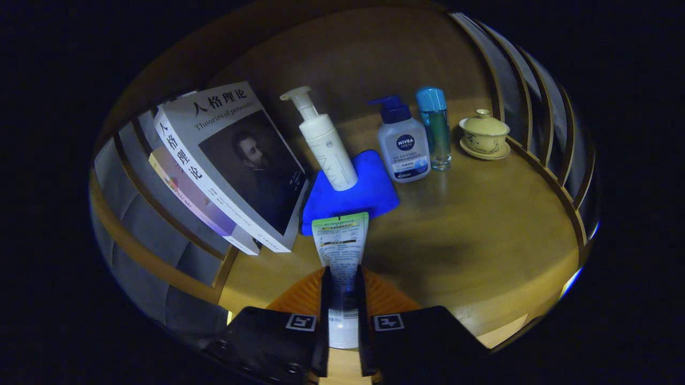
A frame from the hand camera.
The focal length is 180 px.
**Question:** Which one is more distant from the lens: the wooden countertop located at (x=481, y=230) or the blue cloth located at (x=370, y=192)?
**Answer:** The blue cloth

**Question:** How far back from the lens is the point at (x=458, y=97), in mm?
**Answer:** Roughly 207 millimeters

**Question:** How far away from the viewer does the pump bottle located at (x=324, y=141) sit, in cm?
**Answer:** Roughly 20.6 centimeters

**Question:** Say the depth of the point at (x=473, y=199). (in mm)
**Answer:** Roughly 177 millimeters

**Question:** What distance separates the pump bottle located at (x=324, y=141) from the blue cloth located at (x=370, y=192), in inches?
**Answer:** Roughly 3.7 inches

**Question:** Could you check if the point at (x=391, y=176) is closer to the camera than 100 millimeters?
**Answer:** No

